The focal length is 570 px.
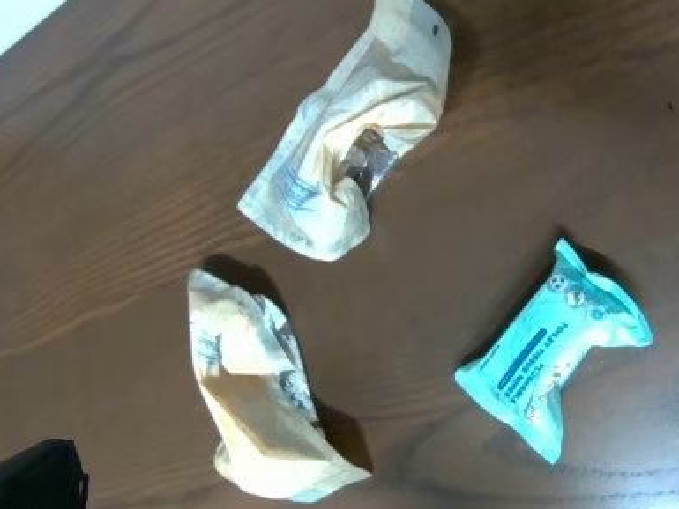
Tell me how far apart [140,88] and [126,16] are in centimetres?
8.3

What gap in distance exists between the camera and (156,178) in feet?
1.872

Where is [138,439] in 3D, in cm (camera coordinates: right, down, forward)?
(-19.7, 18.2, 56.1)

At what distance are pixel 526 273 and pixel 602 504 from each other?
16.1 cm

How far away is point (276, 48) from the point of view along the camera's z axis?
0.514 metres

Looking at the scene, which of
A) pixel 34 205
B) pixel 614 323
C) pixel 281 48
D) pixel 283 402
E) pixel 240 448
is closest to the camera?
pixel 614 323

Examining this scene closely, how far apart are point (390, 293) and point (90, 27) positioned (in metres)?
0.452

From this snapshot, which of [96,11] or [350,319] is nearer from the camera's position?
[350,319]

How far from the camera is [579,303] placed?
13.49 inches

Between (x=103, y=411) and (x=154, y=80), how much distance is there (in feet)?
1.114

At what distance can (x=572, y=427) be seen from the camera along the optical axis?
381 mm

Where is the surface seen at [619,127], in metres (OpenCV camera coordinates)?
(0.187, -0.085, 0.380)

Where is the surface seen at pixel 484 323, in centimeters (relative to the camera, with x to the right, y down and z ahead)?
(10.5, 5.0, 41.3)

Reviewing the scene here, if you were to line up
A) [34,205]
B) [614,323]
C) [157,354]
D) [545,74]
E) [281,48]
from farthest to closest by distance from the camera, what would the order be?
[34,205], [157,354], [281,48], [545,74], [614,323]

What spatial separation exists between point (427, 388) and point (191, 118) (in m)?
0.335

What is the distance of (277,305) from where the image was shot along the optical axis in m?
0.495

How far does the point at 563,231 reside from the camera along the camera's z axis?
15.45 inches

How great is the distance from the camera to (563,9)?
0.402m

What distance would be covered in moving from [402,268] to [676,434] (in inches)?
8.45

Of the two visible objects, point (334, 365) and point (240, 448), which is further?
point (334, 365)

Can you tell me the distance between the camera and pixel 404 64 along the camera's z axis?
1.408 ft

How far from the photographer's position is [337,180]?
42.6 centimetres

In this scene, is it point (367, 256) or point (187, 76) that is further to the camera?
point (187, 76)
